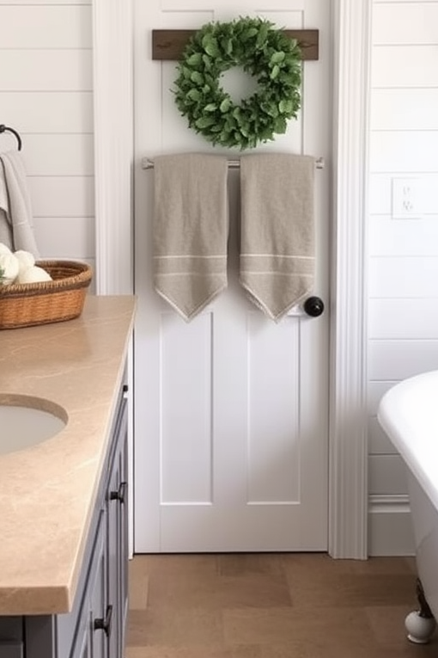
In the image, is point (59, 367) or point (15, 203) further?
point (15, 203)

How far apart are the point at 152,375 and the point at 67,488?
2217 mm

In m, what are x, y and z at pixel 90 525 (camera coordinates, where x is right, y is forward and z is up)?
(-0.20, 1.76, -0.31)

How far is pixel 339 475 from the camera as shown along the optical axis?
12.5 ft

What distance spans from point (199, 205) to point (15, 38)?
0.81 m

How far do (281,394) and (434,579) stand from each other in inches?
41.2

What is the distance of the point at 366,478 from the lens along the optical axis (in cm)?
382

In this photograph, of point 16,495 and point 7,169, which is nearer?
point 16,495

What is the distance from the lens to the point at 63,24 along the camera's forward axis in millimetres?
3526

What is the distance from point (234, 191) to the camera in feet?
12.1

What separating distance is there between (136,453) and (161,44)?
1.38 meters

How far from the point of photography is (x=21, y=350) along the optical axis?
252 cm

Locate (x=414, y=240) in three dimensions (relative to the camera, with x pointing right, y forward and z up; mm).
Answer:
(653, 3698, 297)

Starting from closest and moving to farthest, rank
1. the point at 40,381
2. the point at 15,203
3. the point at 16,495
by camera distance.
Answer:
the point at 16,495, the point at 40,381, the point at 15,203

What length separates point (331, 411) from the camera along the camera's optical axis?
3.82m

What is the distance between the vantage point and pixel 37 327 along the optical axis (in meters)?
2.79

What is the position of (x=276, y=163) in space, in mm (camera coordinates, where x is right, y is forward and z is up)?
(185, 3554, 534)

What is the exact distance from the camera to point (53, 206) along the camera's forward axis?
3.62 metres

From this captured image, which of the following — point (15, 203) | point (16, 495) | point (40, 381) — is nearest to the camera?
point (16, 495)

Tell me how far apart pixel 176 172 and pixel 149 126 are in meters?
0.22

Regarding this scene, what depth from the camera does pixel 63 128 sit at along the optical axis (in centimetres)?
358

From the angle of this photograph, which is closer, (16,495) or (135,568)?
(16,495)

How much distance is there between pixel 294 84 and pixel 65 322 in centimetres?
116
